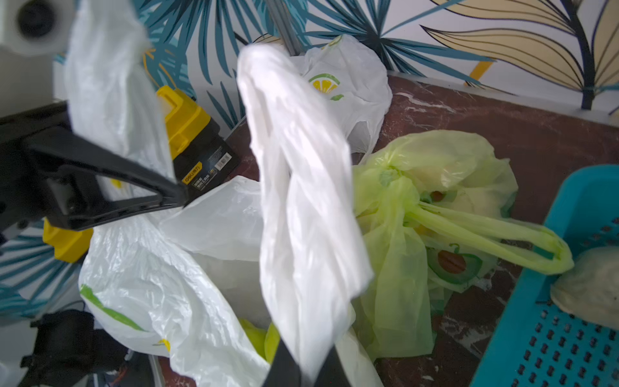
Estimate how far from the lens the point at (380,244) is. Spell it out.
eight inches
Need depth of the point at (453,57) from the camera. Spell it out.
sixteen inches
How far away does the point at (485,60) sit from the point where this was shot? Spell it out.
fifteen inches
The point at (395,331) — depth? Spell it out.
nine inches
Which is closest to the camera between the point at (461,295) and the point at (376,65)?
the point at (461,295)
